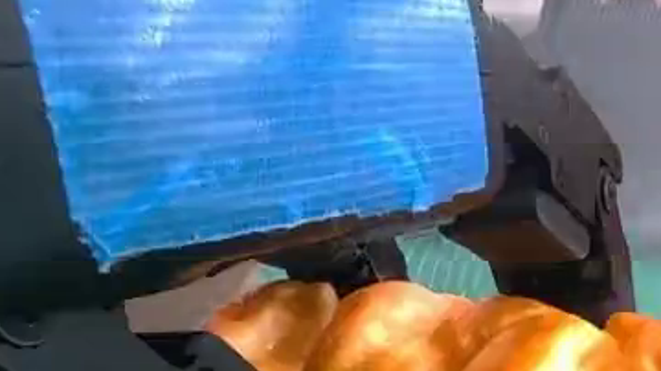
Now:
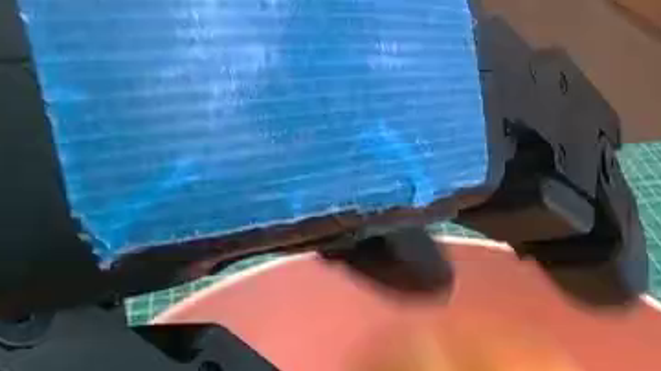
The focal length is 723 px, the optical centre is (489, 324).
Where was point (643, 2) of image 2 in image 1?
out of view
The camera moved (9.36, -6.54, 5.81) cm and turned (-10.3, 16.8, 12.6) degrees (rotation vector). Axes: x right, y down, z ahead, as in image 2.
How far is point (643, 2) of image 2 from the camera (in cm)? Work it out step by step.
Same point in image 1: out of view, so can't triangulate
Depth ≈ 206.6 cm
